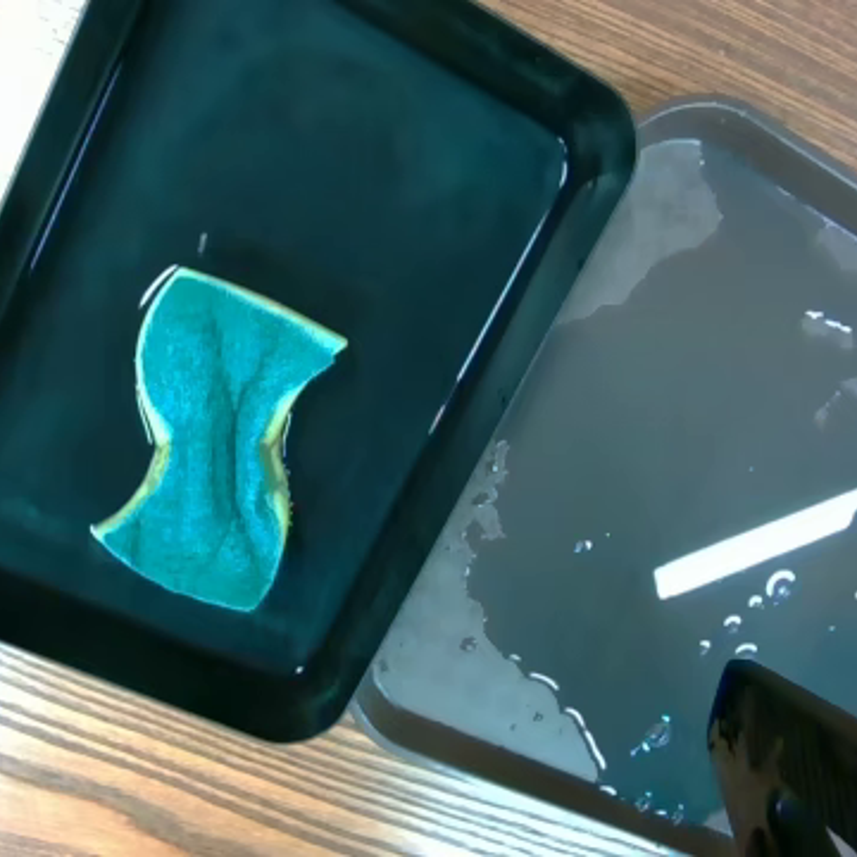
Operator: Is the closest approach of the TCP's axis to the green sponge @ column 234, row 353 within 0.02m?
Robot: Nope
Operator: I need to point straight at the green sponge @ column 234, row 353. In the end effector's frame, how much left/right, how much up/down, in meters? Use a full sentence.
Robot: The in-plane displacement from the gripper axis to the green sponge @ column 234, row 353 amounts to 0.033m left and 0.023m down.
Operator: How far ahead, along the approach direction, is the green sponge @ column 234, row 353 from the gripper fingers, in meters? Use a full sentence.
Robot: Moving straight along its axis, the tool tip reaches the level of the green sponge @ column 234, row 353 after 0.185m.
